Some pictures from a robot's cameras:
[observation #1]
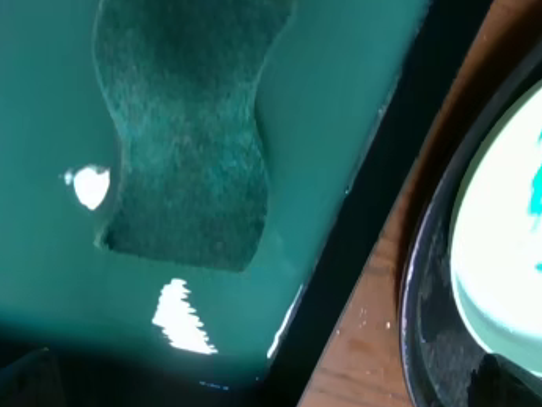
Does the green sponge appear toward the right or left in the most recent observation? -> Left.
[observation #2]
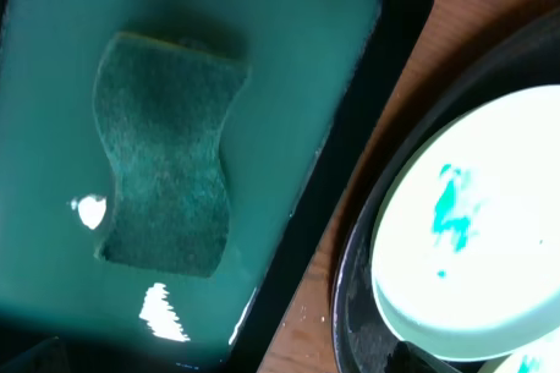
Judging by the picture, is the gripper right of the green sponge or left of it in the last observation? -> Right.
